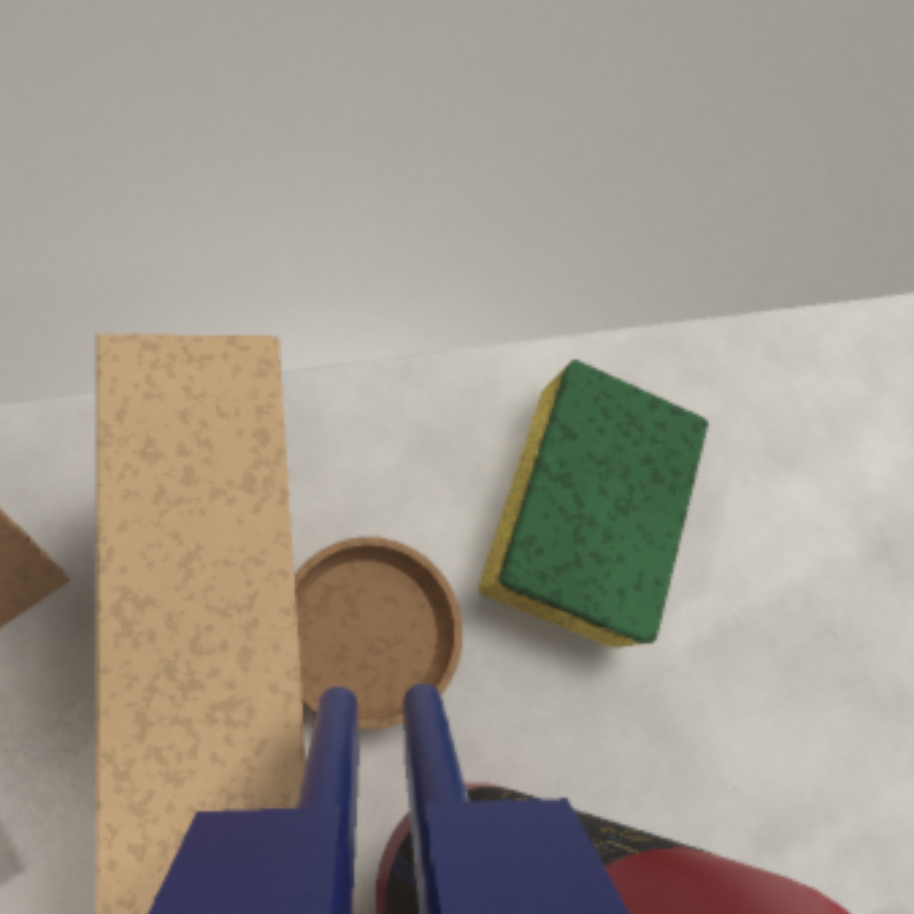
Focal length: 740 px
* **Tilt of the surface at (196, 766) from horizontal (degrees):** 0°
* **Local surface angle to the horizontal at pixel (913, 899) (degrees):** 0°
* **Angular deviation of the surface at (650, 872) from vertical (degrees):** 0°
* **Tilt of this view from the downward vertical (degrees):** 25°
